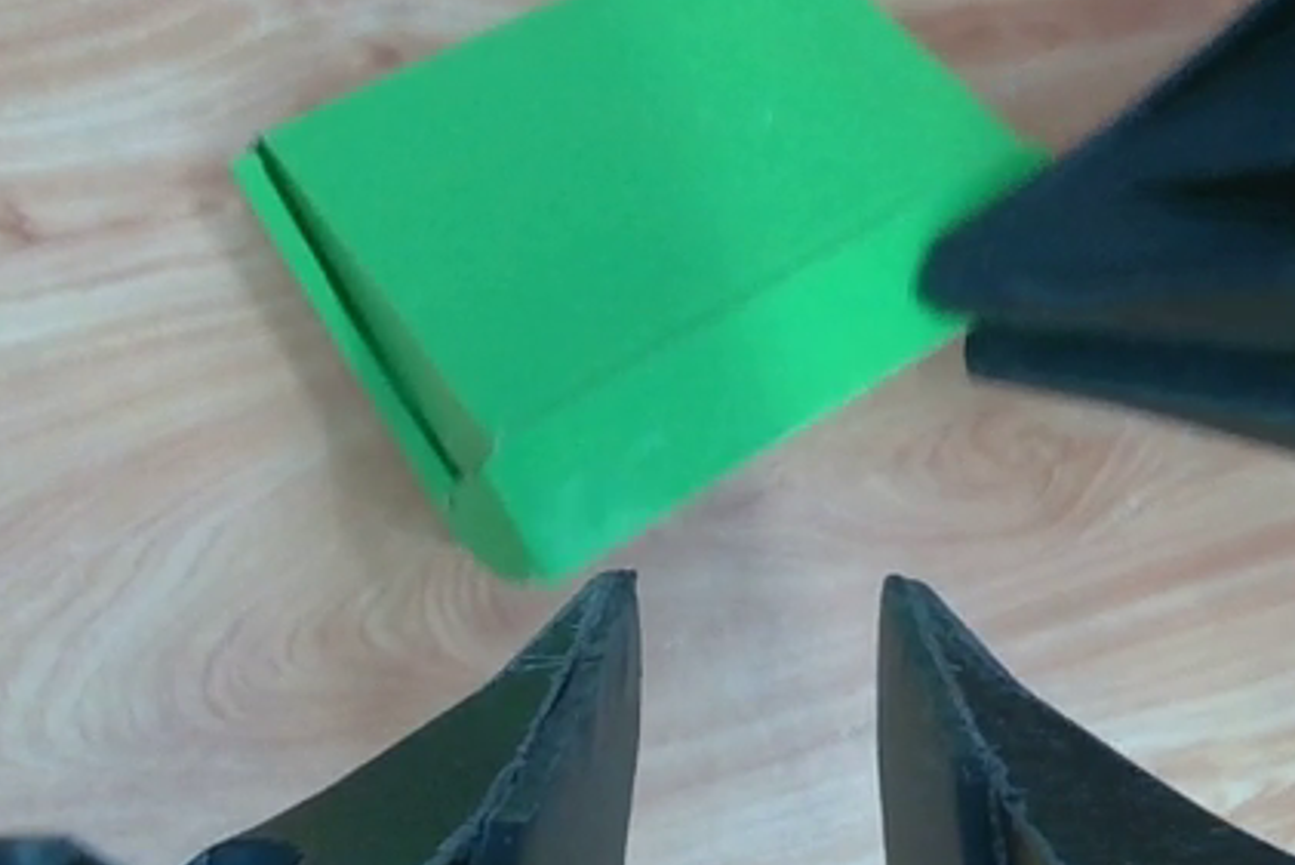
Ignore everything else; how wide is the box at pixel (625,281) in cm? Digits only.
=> 12.4
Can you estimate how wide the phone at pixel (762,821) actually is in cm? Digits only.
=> Not in frame
